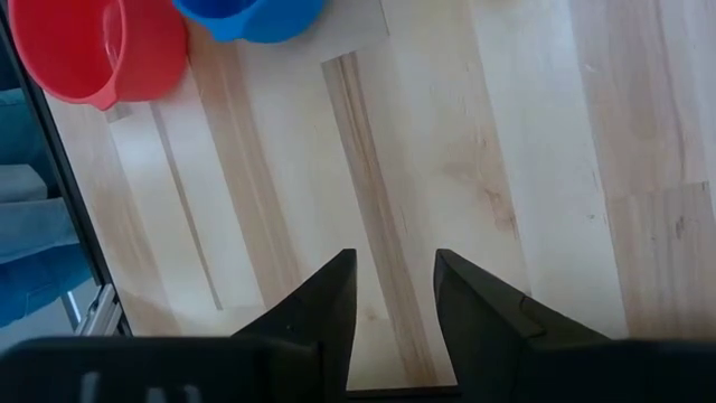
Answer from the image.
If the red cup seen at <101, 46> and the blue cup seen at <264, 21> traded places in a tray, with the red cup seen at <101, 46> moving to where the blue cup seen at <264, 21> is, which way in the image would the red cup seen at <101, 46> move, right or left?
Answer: right
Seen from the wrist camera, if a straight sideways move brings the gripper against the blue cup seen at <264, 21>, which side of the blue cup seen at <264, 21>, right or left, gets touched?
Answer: right
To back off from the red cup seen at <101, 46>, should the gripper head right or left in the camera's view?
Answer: right
